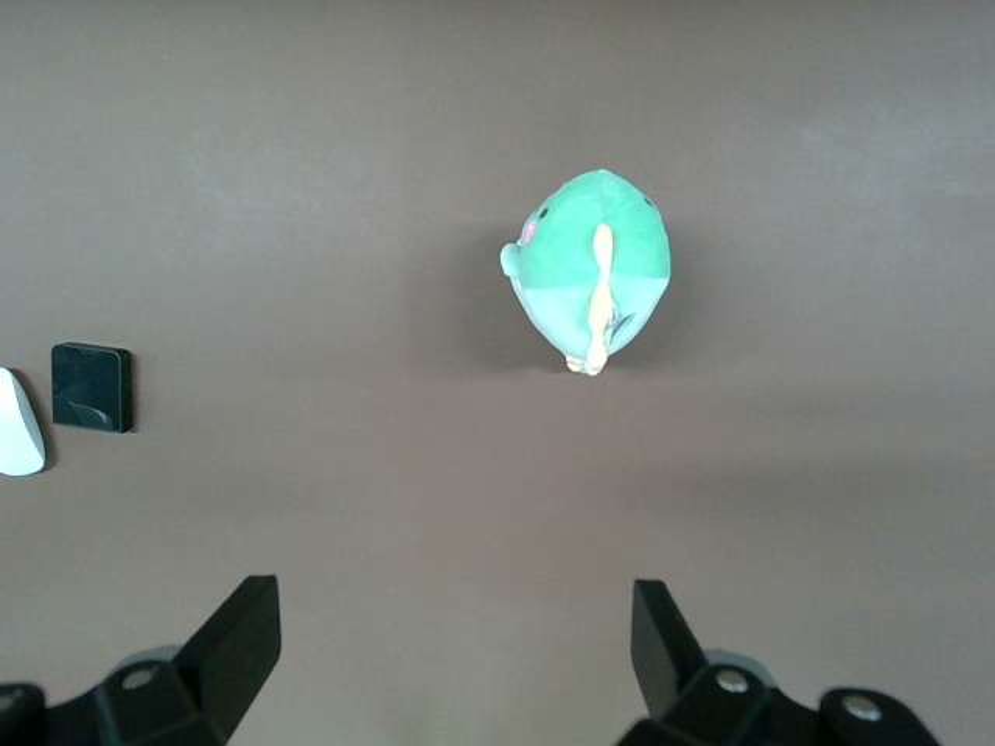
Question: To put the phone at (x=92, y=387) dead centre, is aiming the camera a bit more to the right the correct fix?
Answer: no

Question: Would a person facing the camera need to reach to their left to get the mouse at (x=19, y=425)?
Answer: no

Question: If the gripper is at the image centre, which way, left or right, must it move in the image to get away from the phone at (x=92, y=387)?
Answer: right

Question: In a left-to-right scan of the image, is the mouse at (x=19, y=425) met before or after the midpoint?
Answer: before

